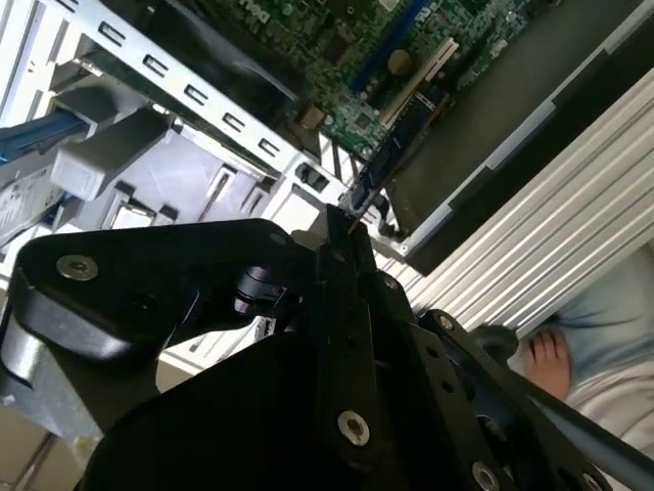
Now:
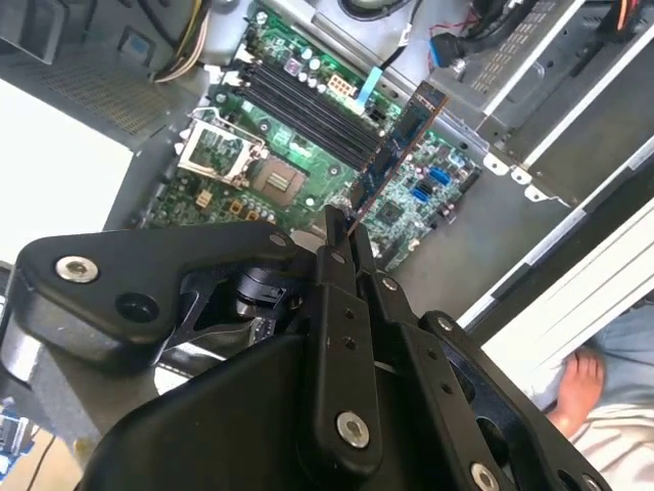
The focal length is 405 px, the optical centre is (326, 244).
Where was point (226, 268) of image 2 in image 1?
on the gripper
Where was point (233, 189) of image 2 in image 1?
out of view
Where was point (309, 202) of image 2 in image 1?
out of view
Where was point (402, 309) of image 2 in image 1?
on the gripper
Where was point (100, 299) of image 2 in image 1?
on the gripper
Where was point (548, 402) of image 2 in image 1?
hidden
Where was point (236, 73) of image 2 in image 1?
out of view
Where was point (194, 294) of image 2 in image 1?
on the gripper
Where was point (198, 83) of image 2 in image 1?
out of view
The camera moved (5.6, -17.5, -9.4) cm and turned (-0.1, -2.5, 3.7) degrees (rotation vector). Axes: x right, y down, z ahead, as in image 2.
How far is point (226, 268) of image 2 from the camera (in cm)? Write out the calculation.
Match in image 1: it moves with the camera, so can't triangulate
Depth ≈ 9.6 cm
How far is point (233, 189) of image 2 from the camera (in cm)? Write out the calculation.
Match in image 1: out of view, so can't triangulate
Depth ≈ 39.1 cm
